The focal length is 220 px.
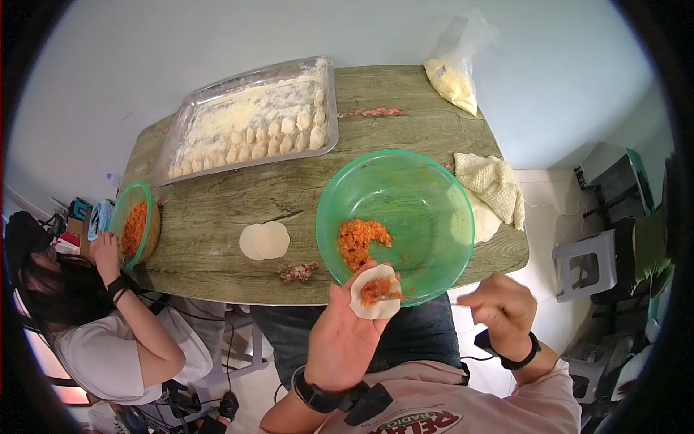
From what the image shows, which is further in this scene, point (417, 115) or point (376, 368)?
point (417, 115)

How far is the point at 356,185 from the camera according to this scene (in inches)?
14.89

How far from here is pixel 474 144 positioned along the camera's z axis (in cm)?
42.8

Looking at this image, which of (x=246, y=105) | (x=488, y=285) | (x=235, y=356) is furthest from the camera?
(x=235, y=356)

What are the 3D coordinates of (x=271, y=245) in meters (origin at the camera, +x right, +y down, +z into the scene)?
(-0.128, 0.068, 0.385)

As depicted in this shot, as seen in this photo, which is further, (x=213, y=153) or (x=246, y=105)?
(x=246, y=105)

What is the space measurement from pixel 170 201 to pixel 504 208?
2.478ft

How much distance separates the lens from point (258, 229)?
1.314ft

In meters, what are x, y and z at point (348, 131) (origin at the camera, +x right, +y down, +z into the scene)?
(0.014, -0.165, 0.459)

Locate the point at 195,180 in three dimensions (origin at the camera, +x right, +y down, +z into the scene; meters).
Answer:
(-0.358, -0.068, 0.454)

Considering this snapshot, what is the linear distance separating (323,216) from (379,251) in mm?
119

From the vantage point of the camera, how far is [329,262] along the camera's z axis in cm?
29.5

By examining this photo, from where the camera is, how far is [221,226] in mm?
409

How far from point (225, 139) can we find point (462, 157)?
557 mm

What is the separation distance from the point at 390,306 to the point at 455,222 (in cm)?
17.9

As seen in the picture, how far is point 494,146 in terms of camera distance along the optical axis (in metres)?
0.423

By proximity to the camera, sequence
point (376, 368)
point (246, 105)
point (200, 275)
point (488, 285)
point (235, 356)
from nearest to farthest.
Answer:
point (488, 285) < point (376, 368) < point (200, 275) < point (246, 105) < point (235, 356)

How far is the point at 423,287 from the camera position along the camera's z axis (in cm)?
29.4

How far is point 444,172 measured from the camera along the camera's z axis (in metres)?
0.329

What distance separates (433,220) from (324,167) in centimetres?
23.0

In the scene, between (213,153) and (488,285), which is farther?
(213,153)

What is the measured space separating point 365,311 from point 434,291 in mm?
102

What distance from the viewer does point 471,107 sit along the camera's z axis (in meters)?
0.449
